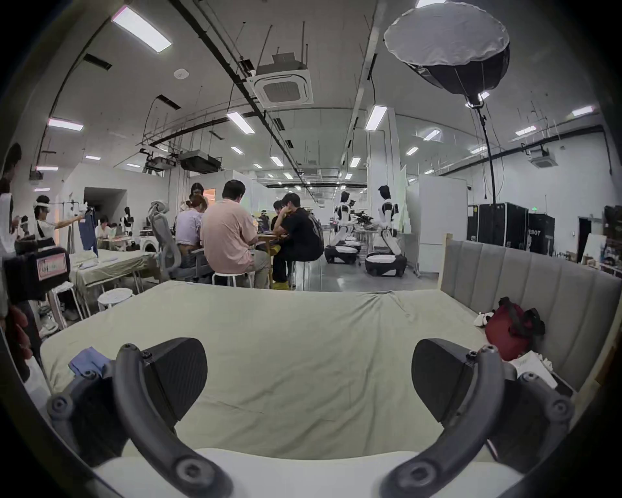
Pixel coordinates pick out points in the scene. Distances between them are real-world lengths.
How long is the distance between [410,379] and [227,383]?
19.13 inches

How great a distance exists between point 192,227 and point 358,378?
1900 mm

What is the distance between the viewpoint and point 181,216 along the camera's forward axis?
5.242 feet

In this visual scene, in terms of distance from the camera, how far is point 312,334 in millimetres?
606

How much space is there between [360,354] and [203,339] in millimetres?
530

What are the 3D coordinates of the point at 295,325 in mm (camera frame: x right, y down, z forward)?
(-57, 288, 661)

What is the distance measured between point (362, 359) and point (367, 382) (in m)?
0.091

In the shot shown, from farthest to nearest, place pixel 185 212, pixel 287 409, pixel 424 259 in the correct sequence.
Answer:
1. pixel 424 259
2. pixel 185 212
3. pixel 287 409

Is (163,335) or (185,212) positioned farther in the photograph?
(185,212)

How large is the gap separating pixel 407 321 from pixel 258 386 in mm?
596

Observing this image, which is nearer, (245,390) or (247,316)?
(245,390)

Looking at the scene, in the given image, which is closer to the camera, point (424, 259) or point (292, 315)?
point (292, 315)

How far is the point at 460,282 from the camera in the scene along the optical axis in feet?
2.654

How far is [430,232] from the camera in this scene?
102.21 inches

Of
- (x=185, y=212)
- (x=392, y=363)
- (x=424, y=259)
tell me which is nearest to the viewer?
(x=392, y=363)

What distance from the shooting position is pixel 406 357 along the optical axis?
0.455 meters

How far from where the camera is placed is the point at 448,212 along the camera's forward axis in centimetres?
252.1

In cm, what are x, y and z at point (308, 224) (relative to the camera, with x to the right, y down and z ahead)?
(-2.3, -26.9, 197.7)

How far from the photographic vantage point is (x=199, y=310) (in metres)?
0.709

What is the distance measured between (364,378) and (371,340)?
17.0cm

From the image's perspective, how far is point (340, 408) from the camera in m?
0.314

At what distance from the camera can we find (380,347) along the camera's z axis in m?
0.518

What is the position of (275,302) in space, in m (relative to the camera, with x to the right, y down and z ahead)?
(-0.169, 0.252, 0.836)
